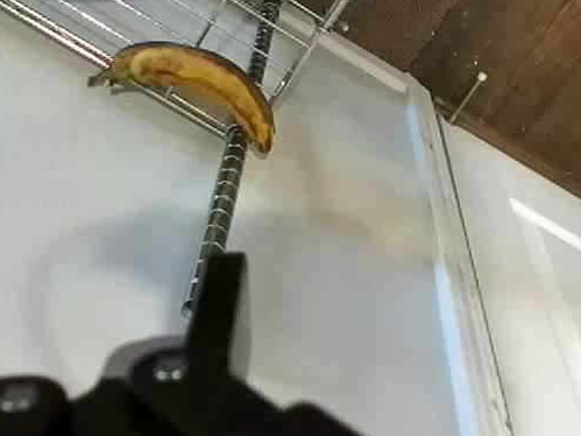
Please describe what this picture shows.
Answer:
A ripe banana with brown patches rests at the edge of a metal wire rack with a ridged post, above a pale, smooth surface, with wooden boards in one corner and part of a gripper in the foreground.
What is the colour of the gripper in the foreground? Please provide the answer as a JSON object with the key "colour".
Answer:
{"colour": "black"}
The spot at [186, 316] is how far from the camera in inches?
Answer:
26.2 inches
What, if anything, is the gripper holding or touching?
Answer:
The gripper does not appear to be holding or touching anything.
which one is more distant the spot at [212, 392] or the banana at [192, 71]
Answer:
The banana at [192, 71]
